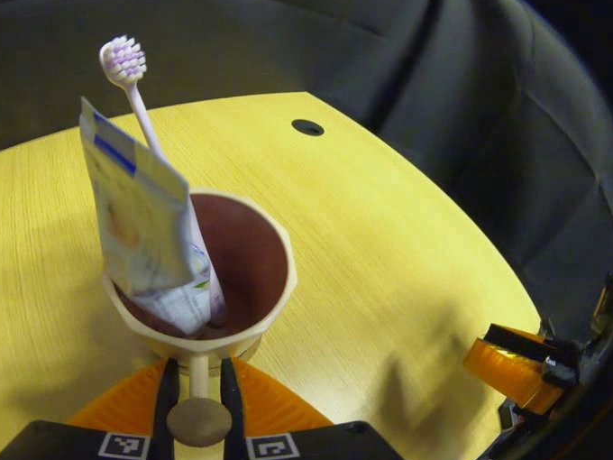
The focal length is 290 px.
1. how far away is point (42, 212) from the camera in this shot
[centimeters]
18.6
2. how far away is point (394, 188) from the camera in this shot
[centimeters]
41.7
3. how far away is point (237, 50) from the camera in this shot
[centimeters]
32.3
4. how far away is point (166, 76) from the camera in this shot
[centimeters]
29.3
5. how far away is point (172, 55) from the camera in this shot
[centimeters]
26.9
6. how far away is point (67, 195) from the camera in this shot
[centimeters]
20.9
